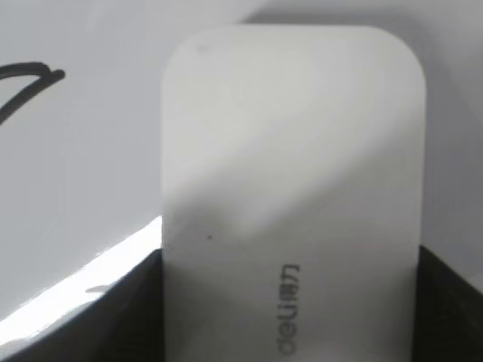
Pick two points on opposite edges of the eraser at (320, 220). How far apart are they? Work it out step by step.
True span ≈ 6.0 cm
Edge pixels: (162, 220), (419, 221)
Span in pixels = √((419 − 162)² + (221 − 220)²) = 257 px
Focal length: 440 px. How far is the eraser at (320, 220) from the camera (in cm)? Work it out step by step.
Depth = focal length × true span ÷ span in pixels = 440 × 6.0 ÷ 257 = 10.3 cm
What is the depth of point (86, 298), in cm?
16.2
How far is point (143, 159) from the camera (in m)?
0.153
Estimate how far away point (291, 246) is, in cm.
10.3
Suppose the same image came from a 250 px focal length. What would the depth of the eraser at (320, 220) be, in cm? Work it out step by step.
Depth = focal length × true span ÷ span in pixels = 250 × 6.0 ÷ 257 = 5.8 cm
